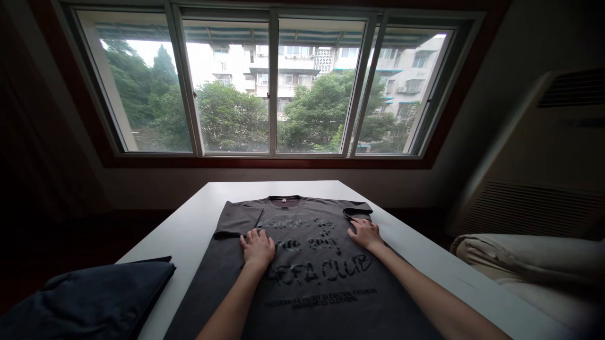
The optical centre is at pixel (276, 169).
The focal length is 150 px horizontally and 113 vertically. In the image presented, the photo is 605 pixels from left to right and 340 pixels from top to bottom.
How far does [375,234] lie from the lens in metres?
0.455

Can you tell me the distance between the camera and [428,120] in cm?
143.6

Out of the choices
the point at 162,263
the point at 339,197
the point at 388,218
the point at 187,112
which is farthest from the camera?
the point at 187,112

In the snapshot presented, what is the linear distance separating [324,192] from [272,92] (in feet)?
3.617

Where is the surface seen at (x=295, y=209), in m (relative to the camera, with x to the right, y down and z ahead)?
(0.084, 0.235, 0.651)

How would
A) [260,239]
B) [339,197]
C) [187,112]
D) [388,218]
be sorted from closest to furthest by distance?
[260,239]
[388,218]
[339,197]
[187,112]

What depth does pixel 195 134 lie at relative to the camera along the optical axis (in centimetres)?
137.0

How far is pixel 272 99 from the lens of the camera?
1.210m

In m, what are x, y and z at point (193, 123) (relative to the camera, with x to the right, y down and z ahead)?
(-0.734, -0.531, 1.306)

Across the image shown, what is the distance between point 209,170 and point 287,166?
79.2cm

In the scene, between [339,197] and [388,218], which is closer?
[388,218]

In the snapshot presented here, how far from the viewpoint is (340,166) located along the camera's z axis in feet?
5.373

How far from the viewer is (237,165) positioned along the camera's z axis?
1447mm

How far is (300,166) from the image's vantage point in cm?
159.5

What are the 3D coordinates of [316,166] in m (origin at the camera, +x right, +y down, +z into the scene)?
(0.457, -0.037, 1.656)

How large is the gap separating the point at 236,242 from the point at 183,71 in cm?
155.1

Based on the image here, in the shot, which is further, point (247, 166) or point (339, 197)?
point (247, 166)

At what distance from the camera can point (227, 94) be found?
6.170 m

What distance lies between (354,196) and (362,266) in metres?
0.452

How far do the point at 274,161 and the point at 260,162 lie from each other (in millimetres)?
143

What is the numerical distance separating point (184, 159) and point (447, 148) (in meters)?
2.646

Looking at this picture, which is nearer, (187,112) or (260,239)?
(260,239)

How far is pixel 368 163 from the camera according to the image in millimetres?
1662
